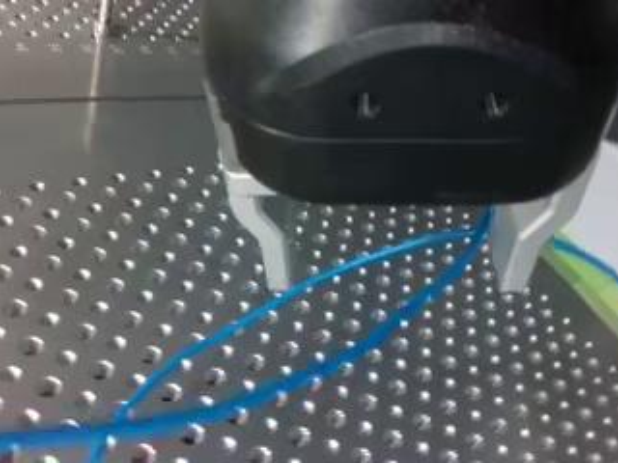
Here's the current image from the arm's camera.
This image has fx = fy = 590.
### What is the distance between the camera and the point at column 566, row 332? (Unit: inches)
about 14.3 inches

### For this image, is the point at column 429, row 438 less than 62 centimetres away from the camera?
yes

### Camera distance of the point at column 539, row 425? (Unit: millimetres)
about 298 millimetres

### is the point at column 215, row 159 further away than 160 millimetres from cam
yes

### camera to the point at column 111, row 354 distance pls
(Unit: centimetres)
about 24.7 centimetres

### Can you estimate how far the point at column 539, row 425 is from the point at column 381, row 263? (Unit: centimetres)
about 12.4 centimetres

